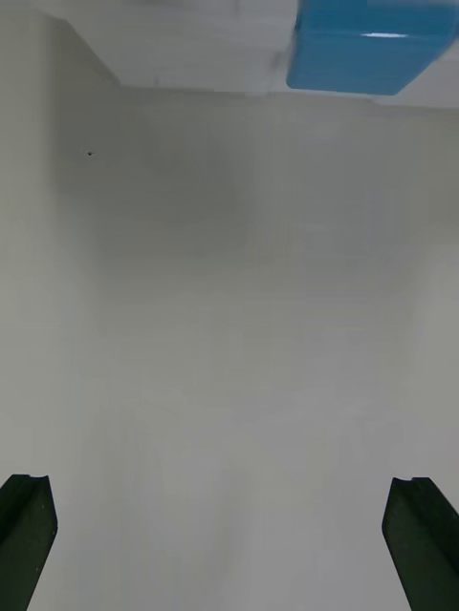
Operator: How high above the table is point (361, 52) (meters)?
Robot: 0.094m
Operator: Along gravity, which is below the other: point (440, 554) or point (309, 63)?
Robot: point (309, 63)
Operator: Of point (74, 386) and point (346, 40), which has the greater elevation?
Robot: point (346, 40)
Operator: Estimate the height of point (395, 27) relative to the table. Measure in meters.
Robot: 0.106m
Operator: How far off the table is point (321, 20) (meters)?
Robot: 0.107m
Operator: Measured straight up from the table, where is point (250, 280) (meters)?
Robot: 0.000m
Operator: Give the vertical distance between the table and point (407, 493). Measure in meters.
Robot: 0.149m
